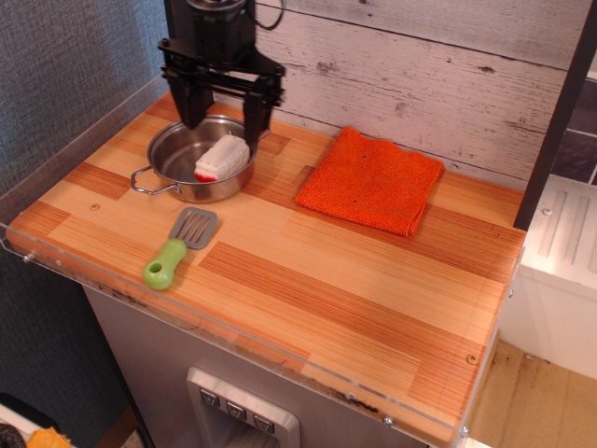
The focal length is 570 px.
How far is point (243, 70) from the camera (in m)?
0.409
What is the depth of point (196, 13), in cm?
38.0
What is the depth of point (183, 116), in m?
0.456
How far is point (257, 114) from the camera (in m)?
0.426
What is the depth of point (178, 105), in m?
0.449
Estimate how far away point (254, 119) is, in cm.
43.1
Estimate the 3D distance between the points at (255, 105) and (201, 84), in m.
0.051
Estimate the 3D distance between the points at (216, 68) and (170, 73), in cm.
4.3
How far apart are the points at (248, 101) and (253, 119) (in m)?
0.015
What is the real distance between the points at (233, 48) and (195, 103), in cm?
7.1
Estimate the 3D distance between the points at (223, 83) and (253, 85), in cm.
2.3
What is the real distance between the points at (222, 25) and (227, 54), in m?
0.021
